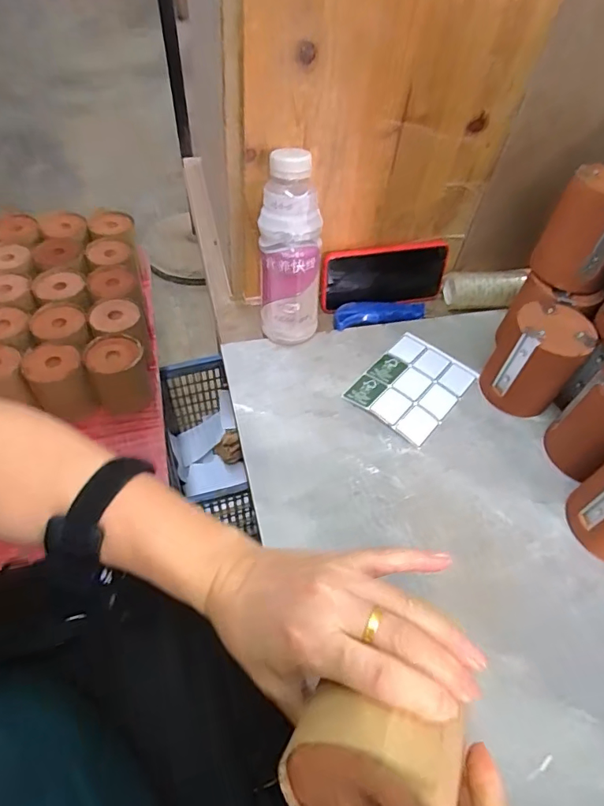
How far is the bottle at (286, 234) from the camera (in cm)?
51.7
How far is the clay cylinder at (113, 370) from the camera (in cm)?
76.9
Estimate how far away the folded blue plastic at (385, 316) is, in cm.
61.1
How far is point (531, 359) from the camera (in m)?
0.478
